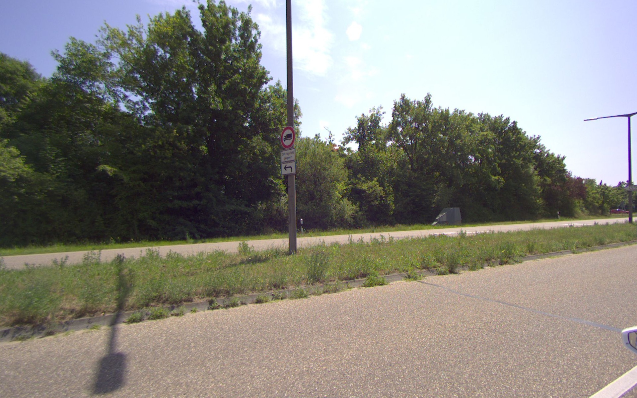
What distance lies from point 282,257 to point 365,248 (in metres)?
2.80

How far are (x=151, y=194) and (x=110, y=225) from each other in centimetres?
242

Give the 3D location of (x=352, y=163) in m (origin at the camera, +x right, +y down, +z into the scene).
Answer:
(3.02, -3.50, 30.89)

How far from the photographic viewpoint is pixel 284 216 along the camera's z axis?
2388cm

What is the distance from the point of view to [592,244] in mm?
11970

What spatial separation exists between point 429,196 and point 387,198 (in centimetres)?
558

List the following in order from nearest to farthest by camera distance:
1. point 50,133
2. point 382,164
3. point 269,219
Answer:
point 50,133
point 269,219
point 382,164

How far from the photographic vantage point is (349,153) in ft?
114

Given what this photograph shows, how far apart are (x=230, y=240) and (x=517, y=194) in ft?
156

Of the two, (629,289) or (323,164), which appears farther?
(323,164)

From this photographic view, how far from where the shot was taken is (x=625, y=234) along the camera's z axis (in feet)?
47.9

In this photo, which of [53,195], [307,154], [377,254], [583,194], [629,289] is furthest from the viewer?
[583,194]

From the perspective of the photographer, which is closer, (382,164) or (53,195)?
(53,195)

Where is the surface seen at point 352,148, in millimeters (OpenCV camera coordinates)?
(3407, -5570, 35806)

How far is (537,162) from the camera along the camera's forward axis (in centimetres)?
4902

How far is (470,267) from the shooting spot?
7618mm

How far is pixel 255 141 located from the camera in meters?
27.0

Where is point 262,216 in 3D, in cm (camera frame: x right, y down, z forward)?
(-400, 97, 2250)

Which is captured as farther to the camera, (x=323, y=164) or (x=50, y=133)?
(x=323, y=164)

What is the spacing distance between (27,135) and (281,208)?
13.9m

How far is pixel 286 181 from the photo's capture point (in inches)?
1147

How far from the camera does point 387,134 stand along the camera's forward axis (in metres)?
34.6

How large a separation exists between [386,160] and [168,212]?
20.2m
